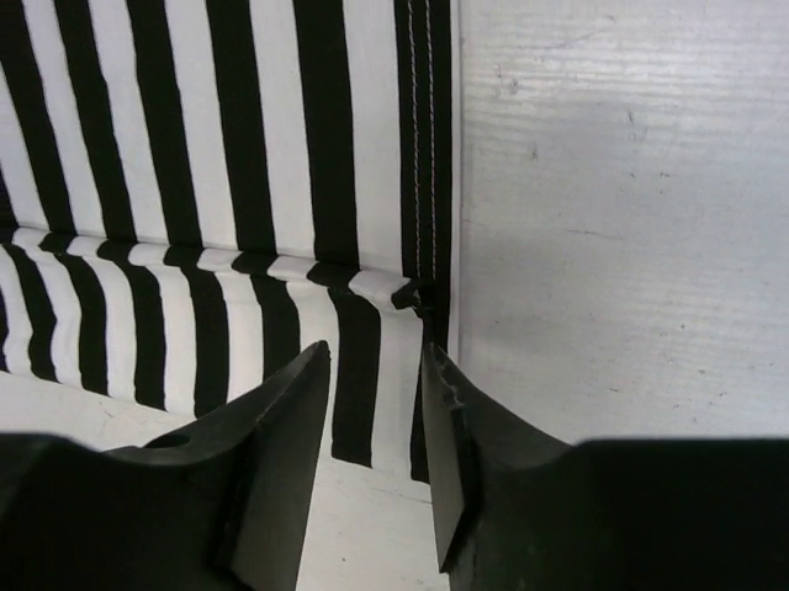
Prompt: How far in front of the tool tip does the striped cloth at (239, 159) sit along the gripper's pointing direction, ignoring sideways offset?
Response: About 8.9 cm.

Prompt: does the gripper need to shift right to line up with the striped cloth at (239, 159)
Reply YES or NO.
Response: NO

